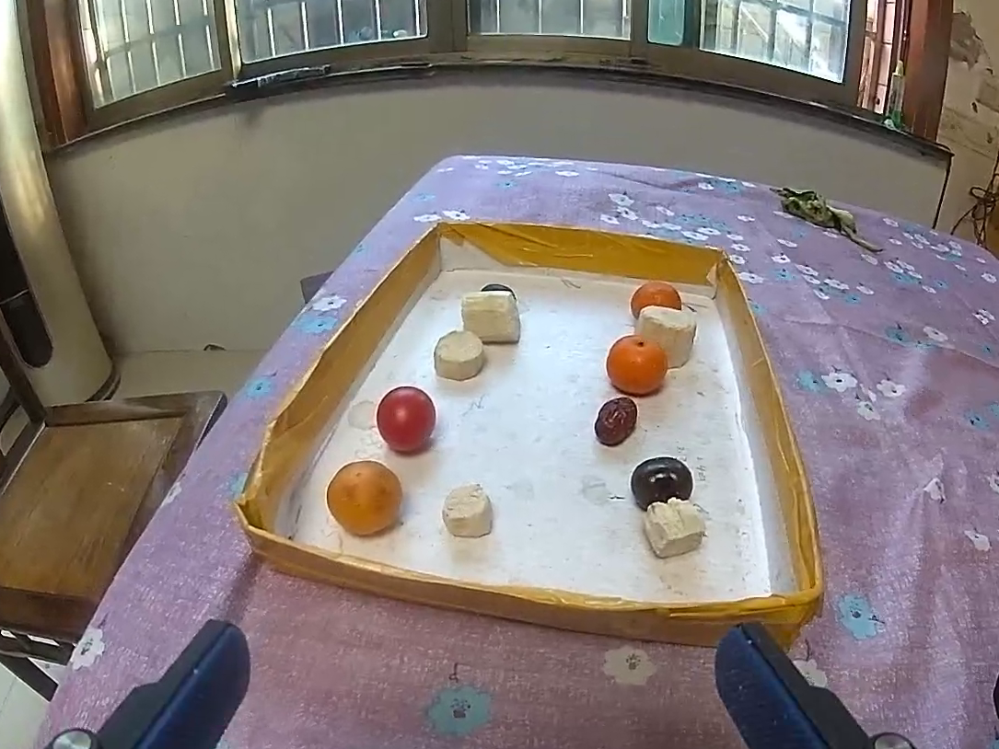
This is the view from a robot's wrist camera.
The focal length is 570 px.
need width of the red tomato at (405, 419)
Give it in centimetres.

Just about 3.0 centimetres.

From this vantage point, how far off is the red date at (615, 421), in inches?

11.0 inches.

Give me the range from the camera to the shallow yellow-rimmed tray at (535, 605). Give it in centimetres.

18.5 centimetres, roughly.

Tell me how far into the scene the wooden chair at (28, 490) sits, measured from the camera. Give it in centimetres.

About 64.0 centimetres.

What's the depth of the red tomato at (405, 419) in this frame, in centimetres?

It's roughly 27.0 centimetres from the lens.

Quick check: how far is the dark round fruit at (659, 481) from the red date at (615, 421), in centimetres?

Looks like 4.9 centimetres.

